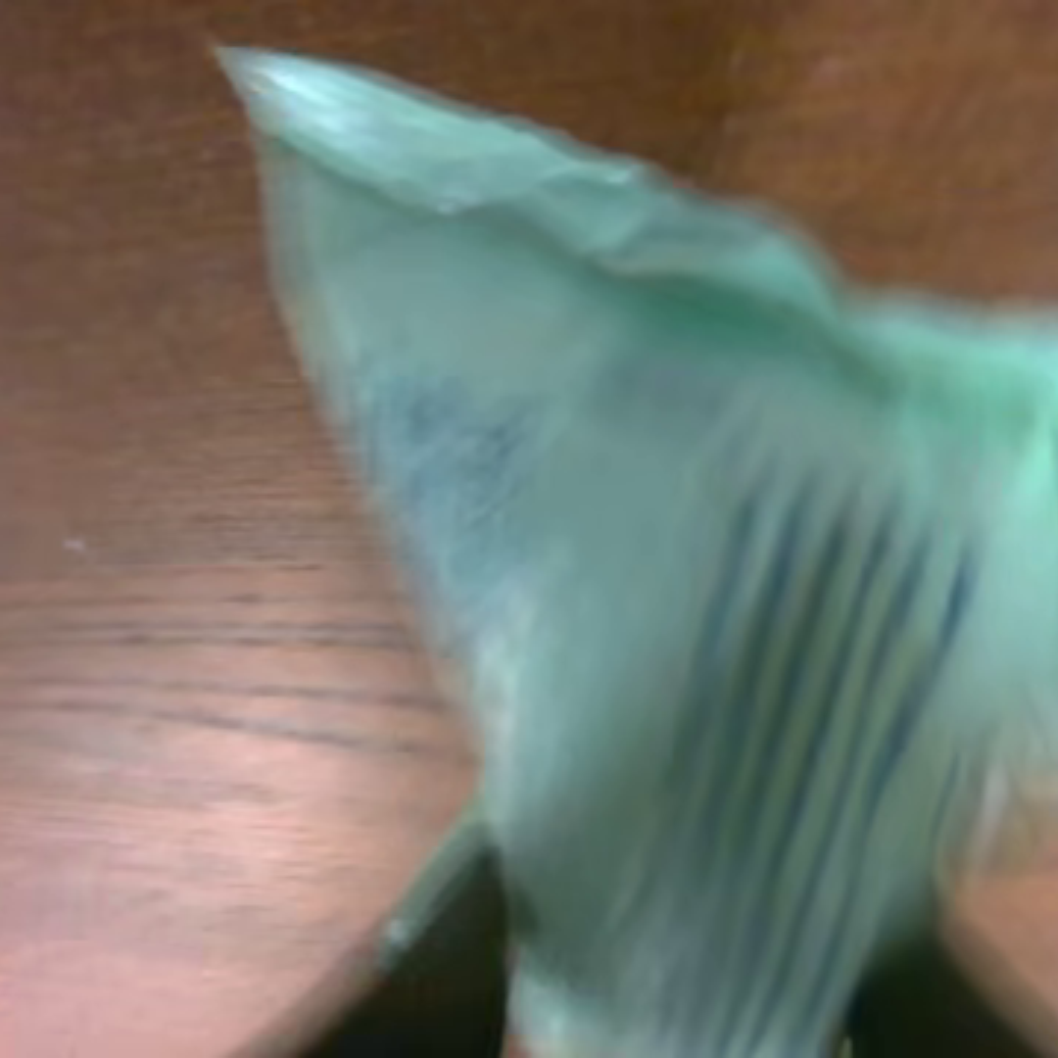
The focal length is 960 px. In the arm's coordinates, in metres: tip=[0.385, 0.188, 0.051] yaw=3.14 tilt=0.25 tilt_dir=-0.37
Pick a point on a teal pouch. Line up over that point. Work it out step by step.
Teal pouch: pixel (865, 553)
Where the gripper would land: (753, 624)
Offset right in the image ≈ 0.016 m
Offset up in the image ≈ 0.014 m
Image right, in the arm's axes = (cos(yaw), sin(yaw)) = (cos(3.14), sin(3.14)) = (-1.000, 0.002)
Image up, in the arm's axes = (-sin(yaw), cos(yaw)) = (-0.002, -1.000)
Move = offset right · image right + offset up · image up = 0.016 · (-1.000, 0.002) + 0.014 · (-0.002, -1.000) = (-0.016, -0.014) m
Goal = tip + move = (0.385, 0.188) + (-0.016, -0.014) = (0.369, 0.174) m
Length of the move = √((-0.016)² + (-0.014)²) = 0.021 m
Lined up before moving (within 0.02 m)? 0.021 ≥ 0.02, so no
